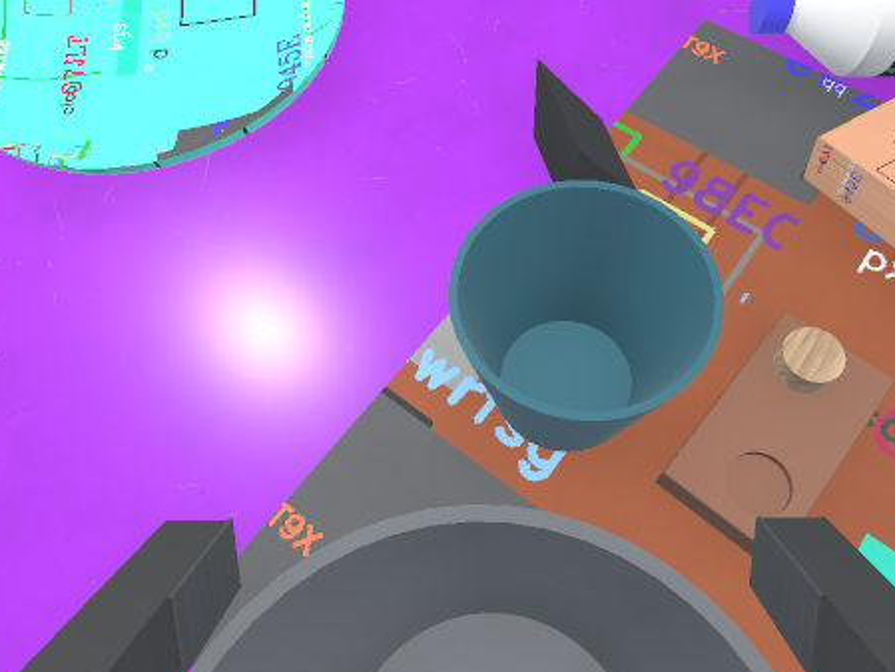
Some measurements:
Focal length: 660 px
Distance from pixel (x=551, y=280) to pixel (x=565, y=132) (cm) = 7.0
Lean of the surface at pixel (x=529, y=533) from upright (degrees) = 8
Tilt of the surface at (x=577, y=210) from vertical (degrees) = 10
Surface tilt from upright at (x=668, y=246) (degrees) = 10
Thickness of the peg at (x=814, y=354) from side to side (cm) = 2.4
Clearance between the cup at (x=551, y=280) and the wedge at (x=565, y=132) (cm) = 4.6
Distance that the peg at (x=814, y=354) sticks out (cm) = 1.2
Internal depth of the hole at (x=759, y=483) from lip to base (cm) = 0.4
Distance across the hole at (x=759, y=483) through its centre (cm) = 2.5
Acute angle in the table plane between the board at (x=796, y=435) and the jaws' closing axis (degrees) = 49
